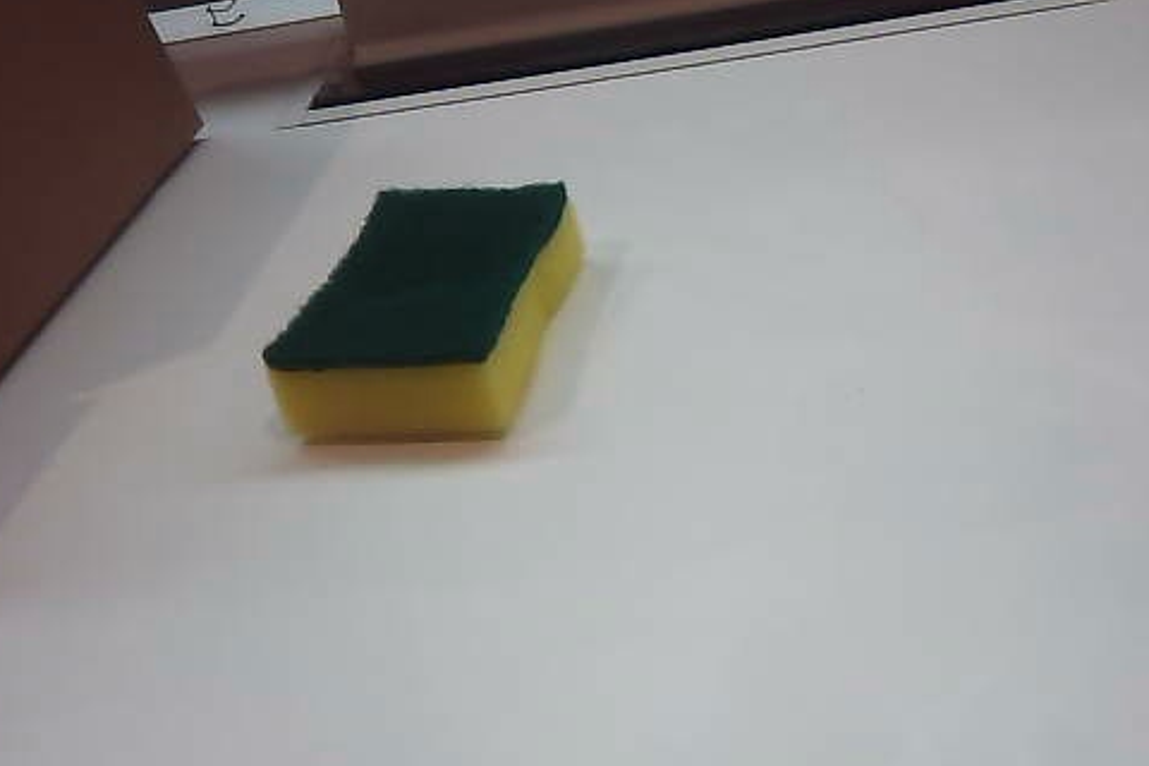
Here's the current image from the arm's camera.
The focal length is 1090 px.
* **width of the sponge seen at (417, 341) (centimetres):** 7.9
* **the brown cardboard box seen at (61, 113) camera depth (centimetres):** 43.4
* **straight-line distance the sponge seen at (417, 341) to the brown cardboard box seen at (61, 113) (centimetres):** 23.6
